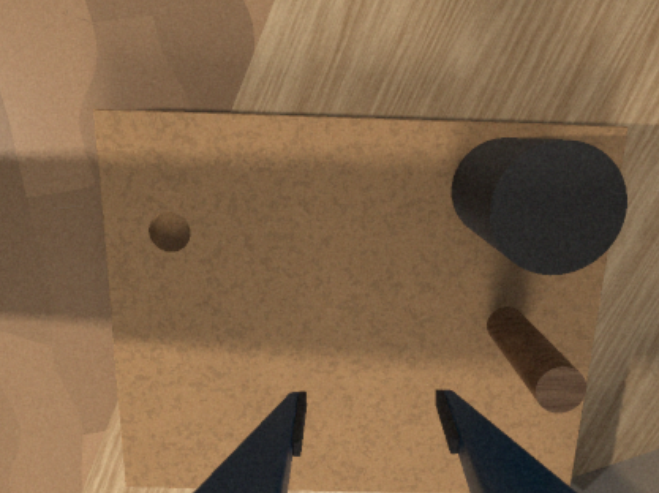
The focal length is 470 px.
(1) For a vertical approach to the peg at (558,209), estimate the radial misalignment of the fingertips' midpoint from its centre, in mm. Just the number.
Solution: 73
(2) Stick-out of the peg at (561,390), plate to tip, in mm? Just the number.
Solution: 53
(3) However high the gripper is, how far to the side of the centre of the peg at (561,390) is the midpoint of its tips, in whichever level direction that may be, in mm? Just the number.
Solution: 65
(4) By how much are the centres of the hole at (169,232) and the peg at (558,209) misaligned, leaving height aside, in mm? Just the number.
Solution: 137
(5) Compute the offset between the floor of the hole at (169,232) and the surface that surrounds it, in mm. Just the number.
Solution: 5
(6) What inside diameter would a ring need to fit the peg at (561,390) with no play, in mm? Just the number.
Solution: 17
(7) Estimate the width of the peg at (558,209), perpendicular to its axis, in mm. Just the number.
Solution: 41
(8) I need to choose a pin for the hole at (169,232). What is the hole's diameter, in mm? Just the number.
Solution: 17
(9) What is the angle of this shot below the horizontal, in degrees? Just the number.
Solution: 76
